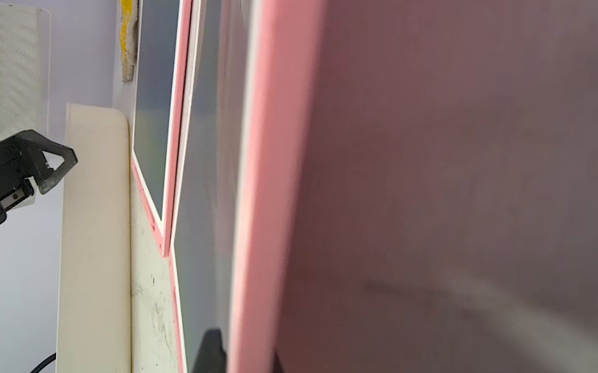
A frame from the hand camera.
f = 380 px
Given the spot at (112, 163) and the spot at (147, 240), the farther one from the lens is the spot at (112, 163).
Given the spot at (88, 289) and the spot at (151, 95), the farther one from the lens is the spot at (88, 289).
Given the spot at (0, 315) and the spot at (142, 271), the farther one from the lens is the spot at (0, 315).
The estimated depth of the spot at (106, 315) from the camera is 43cm.
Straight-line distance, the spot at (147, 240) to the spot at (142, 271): 5cm.
